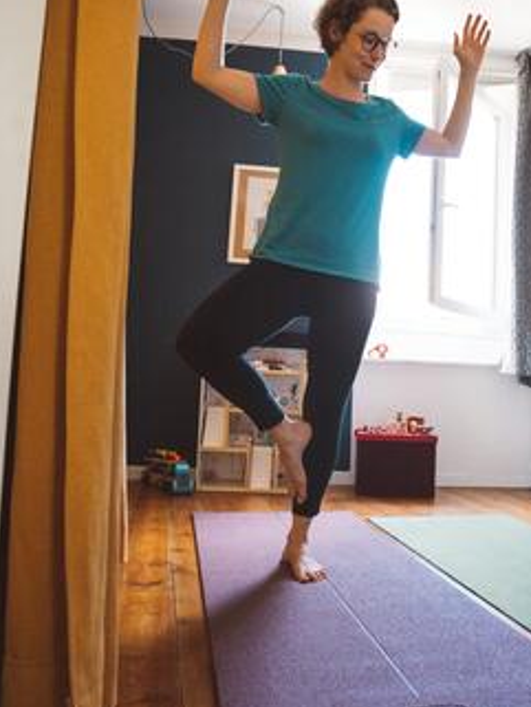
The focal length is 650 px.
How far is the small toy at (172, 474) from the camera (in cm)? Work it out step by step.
Opposite edges: (144, 472), (194, 472)
Physical size: about 22.7 cm
Size in the image = 194 - 144 = 50 px
Depth = focal length * physical size / size in the image = 650 * 22.7 / 50 = 295.1 cm
